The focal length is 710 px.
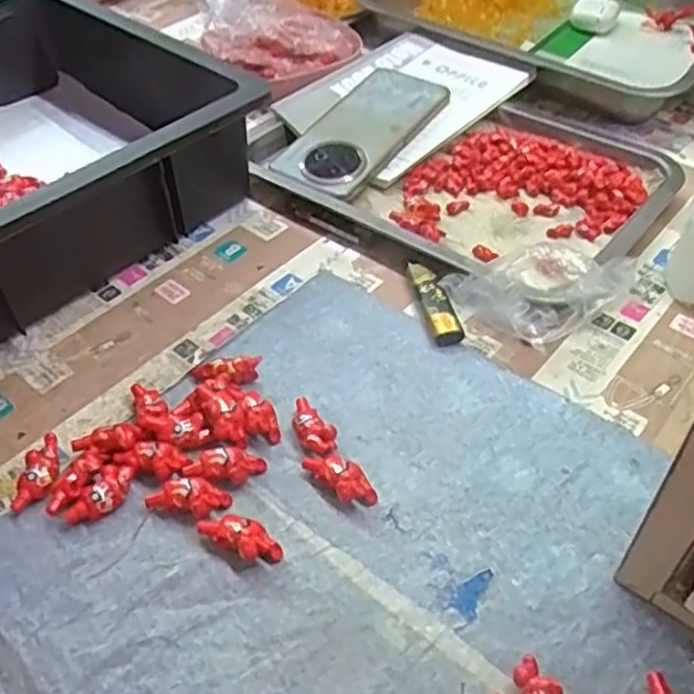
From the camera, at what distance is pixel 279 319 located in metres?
0.468

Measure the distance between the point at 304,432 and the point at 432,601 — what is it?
11.2 centimetres

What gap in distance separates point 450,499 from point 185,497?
137 millimetres

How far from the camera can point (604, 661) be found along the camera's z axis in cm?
31.4

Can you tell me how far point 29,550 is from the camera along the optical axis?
359mm

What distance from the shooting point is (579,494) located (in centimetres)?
37.1

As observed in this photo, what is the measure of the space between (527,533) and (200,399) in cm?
18.9

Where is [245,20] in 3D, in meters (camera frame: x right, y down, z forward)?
(-0.086, -0.277, 0.603)

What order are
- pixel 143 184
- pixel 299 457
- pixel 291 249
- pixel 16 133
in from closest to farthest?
pixel 299 457, pixel 143 184, pixel 291 249, pixel 16 133

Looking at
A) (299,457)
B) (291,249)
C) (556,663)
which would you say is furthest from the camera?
(291,249)

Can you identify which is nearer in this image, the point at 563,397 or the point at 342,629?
the point at 342,629

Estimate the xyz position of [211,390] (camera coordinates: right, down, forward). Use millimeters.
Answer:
(-77, 25, 405)

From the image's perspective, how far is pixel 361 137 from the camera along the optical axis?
1.874 ft

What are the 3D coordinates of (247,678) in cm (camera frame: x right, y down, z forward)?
(-4.4, 14.6, 31.3)

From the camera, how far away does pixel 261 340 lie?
45.3 cm

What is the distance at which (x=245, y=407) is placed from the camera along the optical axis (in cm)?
39.7

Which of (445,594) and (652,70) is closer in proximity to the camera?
(445,594)

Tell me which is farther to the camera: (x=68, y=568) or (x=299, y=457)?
(x=299, y=457)

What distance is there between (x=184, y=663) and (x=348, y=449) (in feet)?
0.448

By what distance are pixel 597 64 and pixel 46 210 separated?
530mm

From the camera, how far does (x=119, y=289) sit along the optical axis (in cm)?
49.6

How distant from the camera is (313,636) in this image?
1.065 feet

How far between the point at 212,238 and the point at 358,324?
14.6 cm
